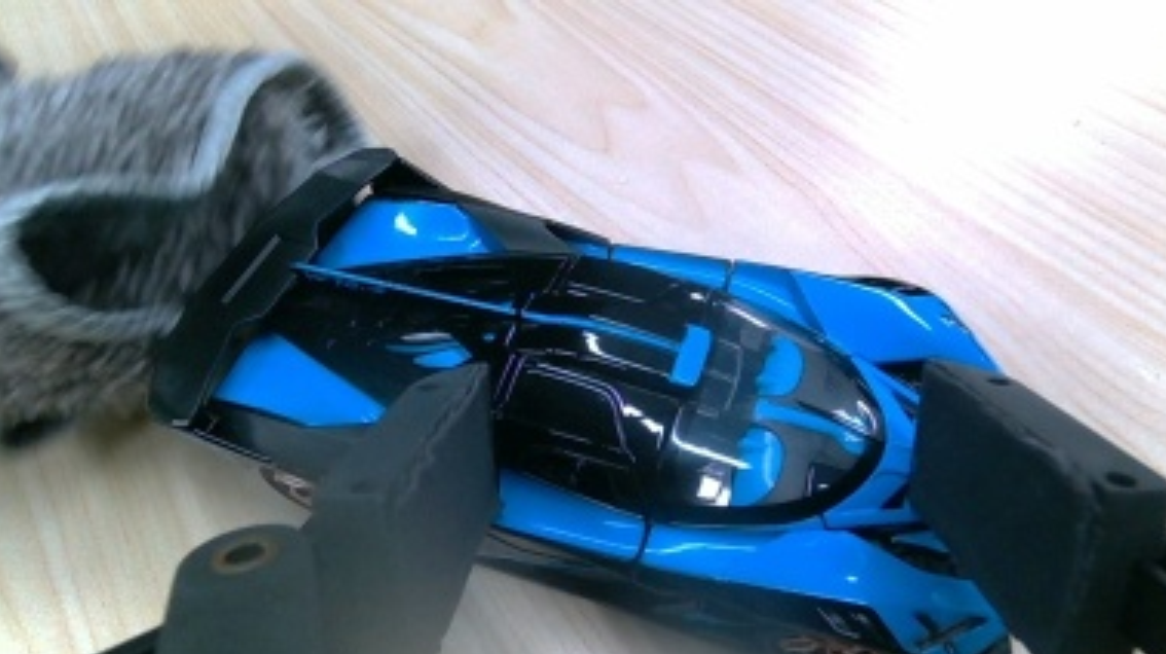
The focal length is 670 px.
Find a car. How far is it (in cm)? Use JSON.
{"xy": [704, 377], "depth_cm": 10.4}
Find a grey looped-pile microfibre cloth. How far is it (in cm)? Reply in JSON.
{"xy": [152, 146], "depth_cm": 11.7}
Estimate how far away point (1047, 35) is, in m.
0.214
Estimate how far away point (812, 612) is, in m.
0.091
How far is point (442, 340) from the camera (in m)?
0.114
